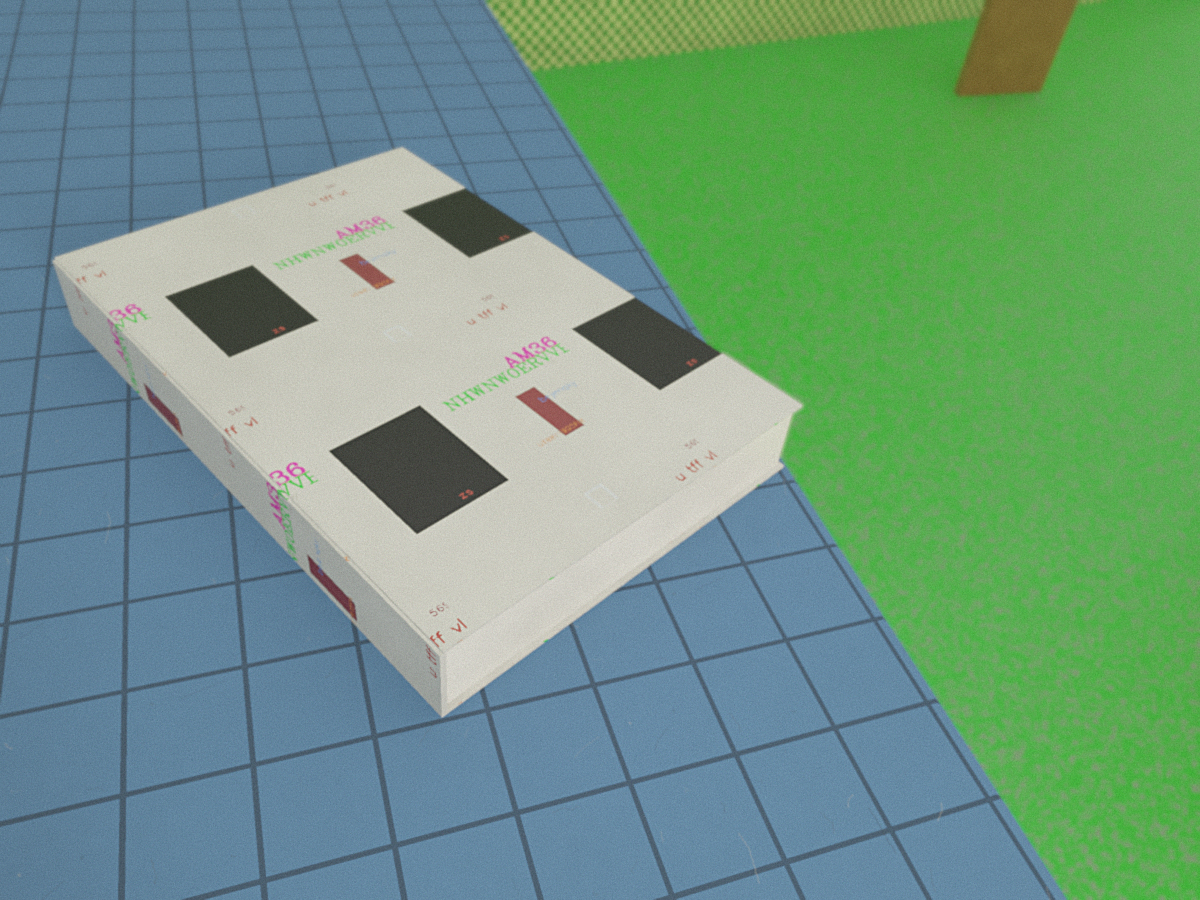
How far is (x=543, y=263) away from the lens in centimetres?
39.3

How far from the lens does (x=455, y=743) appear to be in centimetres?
27.0

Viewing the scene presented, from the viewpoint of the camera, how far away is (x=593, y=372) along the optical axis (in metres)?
0.34

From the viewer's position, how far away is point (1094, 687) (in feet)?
4.46

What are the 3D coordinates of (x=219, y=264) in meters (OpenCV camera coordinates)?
(-0.144, -0.070, 0.371)

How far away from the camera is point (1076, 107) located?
288.2 cm

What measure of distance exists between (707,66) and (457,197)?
8.693 ft

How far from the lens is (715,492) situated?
0.34 meters

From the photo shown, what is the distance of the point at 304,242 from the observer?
38.8cm

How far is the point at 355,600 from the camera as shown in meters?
0.28

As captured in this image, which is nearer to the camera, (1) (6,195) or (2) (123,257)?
(2) (123,257)

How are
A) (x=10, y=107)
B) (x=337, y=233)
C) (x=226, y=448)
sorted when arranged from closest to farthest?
(x=226, y=448) < (x=337, y=233) < (x=10, y=107)

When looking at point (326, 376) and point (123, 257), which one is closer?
point (326, 376)

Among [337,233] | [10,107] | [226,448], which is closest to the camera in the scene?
[226,448]

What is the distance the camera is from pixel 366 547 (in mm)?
278

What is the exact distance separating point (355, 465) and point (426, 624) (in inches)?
2.55

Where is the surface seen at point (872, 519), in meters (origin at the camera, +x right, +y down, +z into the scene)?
(0.434, 0.111, 1.558)

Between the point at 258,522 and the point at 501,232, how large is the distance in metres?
0.16

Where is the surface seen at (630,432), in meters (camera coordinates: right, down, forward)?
(0.010, -0.006, 0.324)

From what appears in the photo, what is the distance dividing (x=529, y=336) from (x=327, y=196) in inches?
4.95

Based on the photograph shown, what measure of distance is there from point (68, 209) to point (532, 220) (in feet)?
0.69

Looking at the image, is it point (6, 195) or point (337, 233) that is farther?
point (6, 195)

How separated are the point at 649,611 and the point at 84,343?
24.3cm
